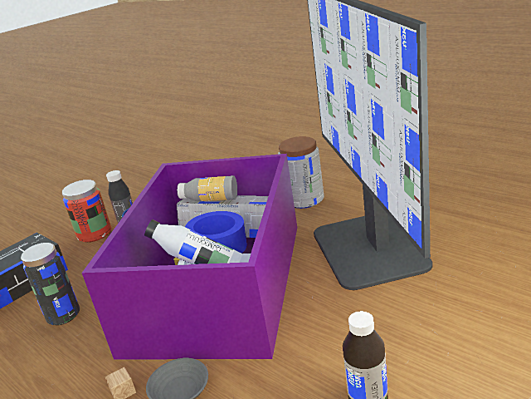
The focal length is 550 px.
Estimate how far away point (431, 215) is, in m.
1.13
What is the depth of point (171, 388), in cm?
80.8
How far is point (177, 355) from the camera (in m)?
0.86
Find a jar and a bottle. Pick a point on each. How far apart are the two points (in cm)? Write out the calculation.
Jar: pixel (304, 170), depth ~ 118.5 cm
Bottle: pixel (364, 359), depth ~ 67.3 cm
Gap across the image ~ 25.9 cm
Depth gap = 118.5 - 67.3 = 51.2 cm
Straight-line distance = sqrt(gap across the image**2 + depth gap**2) = sqrt(25.9**2 + 51.2**2) = 57.4 cm
